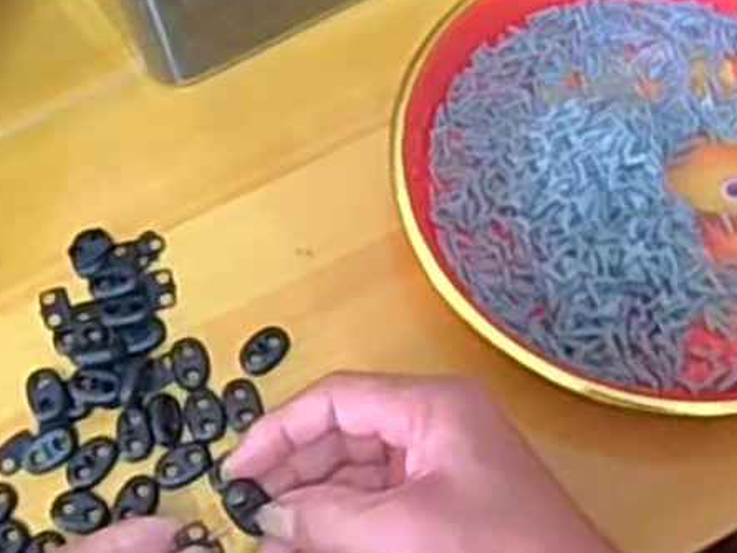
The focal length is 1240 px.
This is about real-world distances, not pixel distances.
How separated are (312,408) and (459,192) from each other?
134mm

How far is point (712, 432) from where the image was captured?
1.594 feet

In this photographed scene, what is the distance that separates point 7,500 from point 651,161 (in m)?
0.29

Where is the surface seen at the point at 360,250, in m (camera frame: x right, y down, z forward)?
(-0.004, -0.011, 0.508)

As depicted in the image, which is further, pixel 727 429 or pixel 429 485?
pixel 727 429

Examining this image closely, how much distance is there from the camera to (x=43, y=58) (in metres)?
0.56

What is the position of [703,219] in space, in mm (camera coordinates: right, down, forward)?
(138, -24, 516)

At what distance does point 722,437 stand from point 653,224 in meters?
0.09

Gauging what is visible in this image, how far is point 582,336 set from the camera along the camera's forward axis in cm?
48.7

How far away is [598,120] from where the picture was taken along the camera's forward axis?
1.701ft

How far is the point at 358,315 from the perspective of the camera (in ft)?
1.64

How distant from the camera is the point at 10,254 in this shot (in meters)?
0.51

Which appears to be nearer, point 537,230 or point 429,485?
point 429,485

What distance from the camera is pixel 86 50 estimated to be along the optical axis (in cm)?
56.2

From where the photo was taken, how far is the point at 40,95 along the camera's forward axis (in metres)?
0.55

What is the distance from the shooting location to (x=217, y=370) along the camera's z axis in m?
0.49

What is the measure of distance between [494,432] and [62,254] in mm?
206

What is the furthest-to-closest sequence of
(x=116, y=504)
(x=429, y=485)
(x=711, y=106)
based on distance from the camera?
(x=711, y=106) → (x=116, y=504) → (x=429, y=485)

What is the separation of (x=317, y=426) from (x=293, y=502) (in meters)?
0.03

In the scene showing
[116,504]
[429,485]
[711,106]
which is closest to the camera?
[429,485]

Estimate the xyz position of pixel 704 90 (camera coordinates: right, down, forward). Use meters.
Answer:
(0.147, -0.081, 0.541)

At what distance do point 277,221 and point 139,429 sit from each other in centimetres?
10.5

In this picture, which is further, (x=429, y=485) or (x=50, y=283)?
(x=50, y=283)
